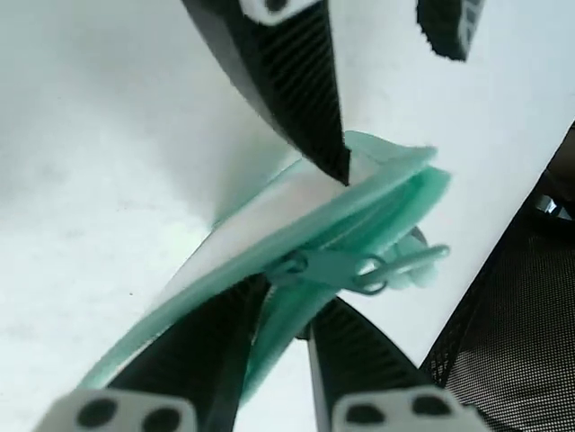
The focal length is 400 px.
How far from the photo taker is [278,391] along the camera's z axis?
1.301 ft

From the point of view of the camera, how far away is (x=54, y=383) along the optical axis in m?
0.294

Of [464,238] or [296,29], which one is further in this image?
[464,238]

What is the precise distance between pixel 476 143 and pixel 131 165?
1.049ft

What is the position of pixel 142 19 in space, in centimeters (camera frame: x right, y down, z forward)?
(-8.7, -11.2, 23.1)

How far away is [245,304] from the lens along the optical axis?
11.5 centimetres

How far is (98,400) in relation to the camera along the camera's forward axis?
7.4 centimetres

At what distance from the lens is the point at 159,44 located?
24.0 centimetres

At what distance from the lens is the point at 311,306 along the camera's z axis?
0.390 feet

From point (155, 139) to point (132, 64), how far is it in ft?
0.149

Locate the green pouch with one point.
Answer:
[269,225]

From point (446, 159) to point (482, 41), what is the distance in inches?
4.16

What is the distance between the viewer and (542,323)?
57.4 centimetres

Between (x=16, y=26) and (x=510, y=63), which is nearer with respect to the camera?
(x=16, y=26)

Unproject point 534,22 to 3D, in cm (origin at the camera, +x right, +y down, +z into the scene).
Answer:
(22.2, -18.1, 37.7)

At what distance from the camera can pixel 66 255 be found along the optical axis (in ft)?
0.863

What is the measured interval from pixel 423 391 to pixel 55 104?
0.780 ft

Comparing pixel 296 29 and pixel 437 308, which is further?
pixel 437 308
